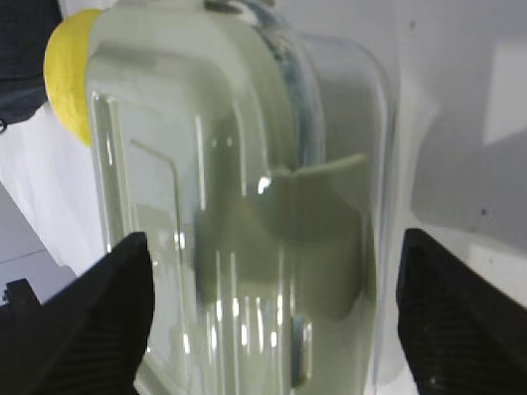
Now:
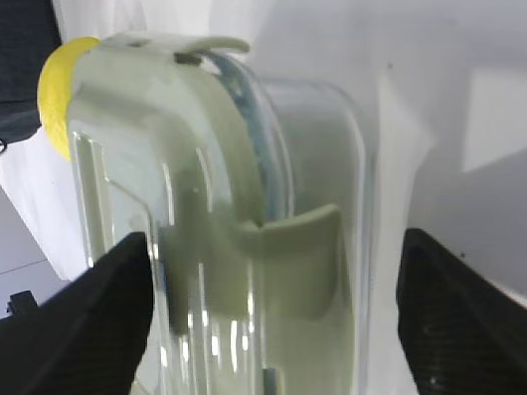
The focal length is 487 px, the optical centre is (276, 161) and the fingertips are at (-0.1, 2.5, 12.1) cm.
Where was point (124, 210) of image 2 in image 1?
[146, 170]
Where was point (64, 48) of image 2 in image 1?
[71, 19]
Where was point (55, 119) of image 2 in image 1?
[62, 91]
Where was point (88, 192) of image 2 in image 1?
[106, 155]
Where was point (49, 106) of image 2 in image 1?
[56, 78]
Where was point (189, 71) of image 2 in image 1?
[221, 17]
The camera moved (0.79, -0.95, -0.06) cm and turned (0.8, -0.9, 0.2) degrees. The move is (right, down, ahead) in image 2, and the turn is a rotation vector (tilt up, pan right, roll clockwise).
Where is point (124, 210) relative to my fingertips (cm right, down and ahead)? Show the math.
Match in image 1: (146, 170)
Lens distortion: small
With the camera's turn undone = (146, 170) rotated by (-0.8, 0.9, -0.2) degrees = (154, 177)
Shift in y = 177 - 210 = -33 px
Pixels from centre = 177 - 161 = 16 px
Depth = (focal length * move down - pixels from centre * move ahead) / shift = (487 * (-0.95) - 16 * (-0.06)) / (-33) = (-462.65 - (-0.96)) / (-33) = -461.69 / (-33) = 14.0 cm
Right of the camera = (x - centre x) * depth / focal length = (124 - 276) * 14.0 / 487 = -4.4 cm
Down from the camera = (y - centre y) * depth / focal length = (210 - 161) * 14.0 / 487 = 1.4 cm
From the fingertips = (right, down, depth) - fingertips = (-4.4, 1.4, 14.0) - (-0.1, 2.5, 12.1) = (-4.3, -1.1, 1.9) cm
Would closing now pinch that exact spot? no
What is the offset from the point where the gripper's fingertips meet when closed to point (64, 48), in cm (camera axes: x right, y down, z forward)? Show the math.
Match in image 1: (71, 19)
Lens distortion: small
With the camera's turn undone = (71, 19) rotated by (-0.8, 0.9, -0.2) degrees = (80, 28)
Shift in y = 28 - 48 = -20 px
Pixels from centre = 28 - 161 = -133 px
Depth = (focal length * move down - pixels from centre * move ahead) / shift = (487 * (-0.95) - (-133) * (-0.06)) / (-20) = (-462.65 - 7.98) / (-20) = -470.63 / (-20) = 23.5 cm
Right of the camera = (x - centre x) * depth / focal length = (64 - 276) * 23.5 / 487 = -10.2 cm
Down from the camera = (y - centre y) * depth / focal length = (48 - 161) * 23.5 / 487 = -5.5 cm
From the fingertips = (right, down, depth) - fingertips = (-10.2, -5.5, 23.5) - (-0.1, 2.5, 12.1) = (-10.1, -8.0, 11.4) cm
Would closing now pinch that exact spot? no
